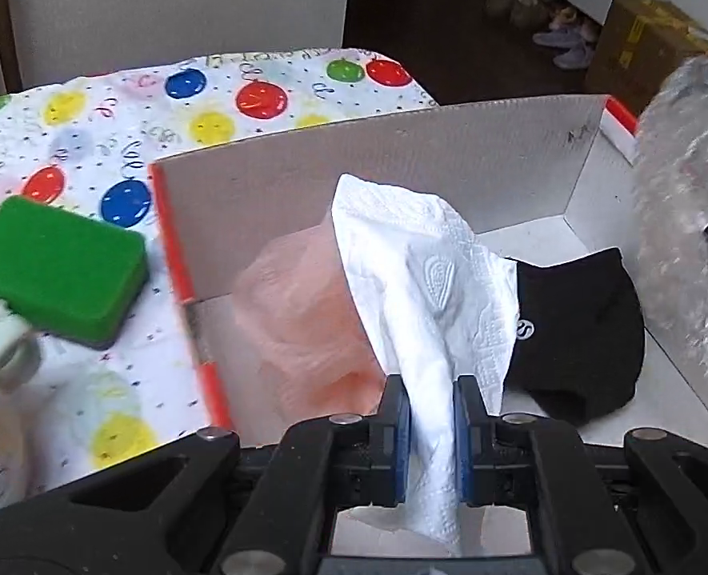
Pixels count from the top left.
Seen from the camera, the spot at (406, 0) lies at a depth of 88.3in.
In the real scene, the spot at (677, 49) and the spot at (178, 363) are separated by 62.7in, point to point.
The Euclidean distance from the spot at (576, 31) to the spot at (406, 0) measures 27.7in.
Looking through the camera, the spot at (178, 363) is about 12.2in away.
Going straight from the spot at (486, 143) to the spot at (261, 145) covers 5.2in.
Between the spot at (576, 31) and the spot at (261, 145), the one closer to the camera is the spot at (261, 145).
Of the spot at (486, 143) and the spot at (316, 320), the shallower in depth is the spot at (316, 320).
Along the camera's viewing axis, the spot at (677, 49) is 54.0in out.
